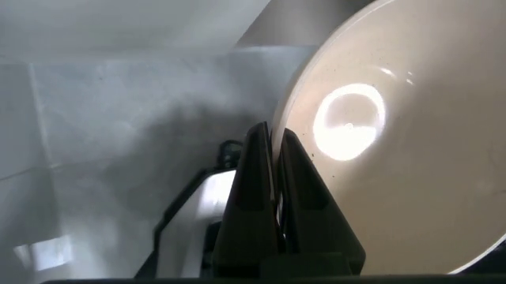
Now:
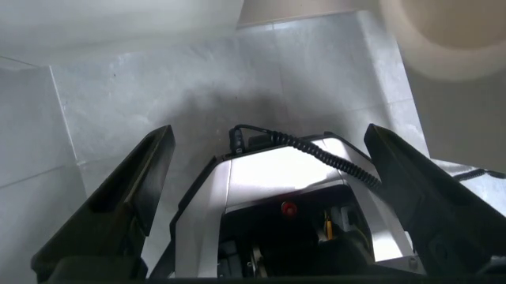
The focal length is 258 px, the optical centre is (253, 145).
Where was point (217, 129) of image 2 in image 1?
[200, 140]
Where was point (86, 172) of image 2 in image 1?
[59, 176]
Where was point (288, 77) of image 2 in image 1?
[270, 97]
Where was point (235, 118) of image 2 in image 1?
[217, 132]
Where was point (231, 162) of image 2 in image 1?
[220, 176]
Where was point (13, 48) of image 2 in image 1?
[7, 46]
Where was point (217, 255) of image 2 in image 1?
[201, 263]
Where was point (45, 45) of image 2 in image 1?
[43, 46]
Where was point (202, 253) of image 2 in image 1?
[185, 262]
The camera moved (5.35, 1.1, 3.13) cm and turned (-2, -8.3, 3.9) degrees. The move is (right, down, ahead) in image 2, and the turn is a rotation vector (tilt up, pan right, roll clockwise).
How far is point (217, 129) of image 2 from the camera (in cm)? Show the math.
In image 1: (200, 140)
Lens distortion: small
With the camera's turn undone = (200, 140) rotated by (2, 8.3, -3.9) degrees = (238, 133)
Disparity in x = 238 - 217 = 21 px
Pixels from centre = 238 - 253 = -15 px
Depth = (focal length · move right - pixels from centre · move ahead) / disparity = (258 · 5.35 - (-15) · 3.13) / 21 = (1380.3 - (-46.95)) / 21 = 1427.25 / 21 = 68.0 cm
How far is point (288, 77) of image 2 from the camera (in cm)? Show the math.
In image 1: (270, 97)
Lens distortion: small
With the camera's turn undone = (270, 97) rotated by (2, 8.3, -3.9) degrees = (305, 84)
Disparity in x = 305 - 288 = 17 px
Pixels from centre = 305 - 253 = 52 px
Depth = (focal length · move right - pixels from centre · move ahead) / disparity = (258 · 5.35 - 52 · 3.13) / 17 = (1380.3 - 162.76) / 17 = 1217.54 / 17 = 71.6 cm
